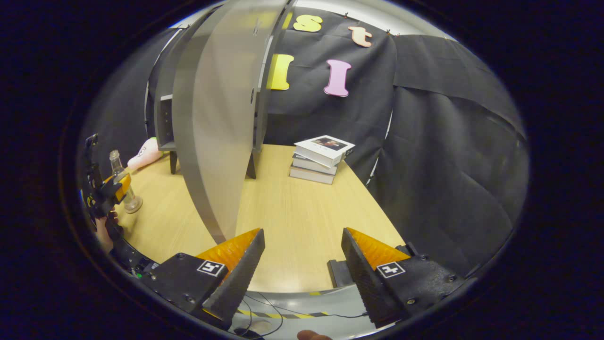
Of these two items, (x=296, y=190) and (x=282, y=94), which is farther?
(x=282, y=94)

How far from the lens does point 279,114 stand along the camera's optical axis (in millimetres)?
740

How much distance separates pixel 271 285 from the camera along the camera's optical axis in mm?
203

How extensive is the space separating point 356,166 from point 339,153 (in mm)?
555

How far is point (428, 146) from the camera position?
61.8cm

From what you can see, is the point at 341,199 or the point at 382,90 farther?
the point at 382,90

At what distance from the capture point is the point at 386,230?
1.178ft

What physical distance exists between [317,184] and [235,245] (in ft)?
1.40

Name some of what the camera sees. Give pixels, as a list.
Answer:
- cabinet door (217, 131)

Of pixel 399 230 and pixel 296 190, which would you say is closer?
pixel 296 190

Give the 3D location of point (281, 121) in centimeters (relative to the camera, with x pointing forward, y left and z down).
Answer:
(76.0, 11.6, -32.0)

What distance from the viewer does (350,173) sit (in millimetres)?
613

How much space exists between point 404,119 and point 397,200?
602 mm

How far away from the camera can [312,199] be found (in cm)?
45.0

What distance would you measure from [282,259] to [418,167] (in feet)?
2.87

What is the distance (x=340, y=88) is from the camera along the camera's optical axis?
0.72m

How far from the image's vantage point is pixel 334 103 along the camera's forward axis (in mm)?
768

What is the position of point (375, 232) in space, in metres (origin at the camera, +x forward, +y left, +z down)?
(0.351, -0.199, 0.183)
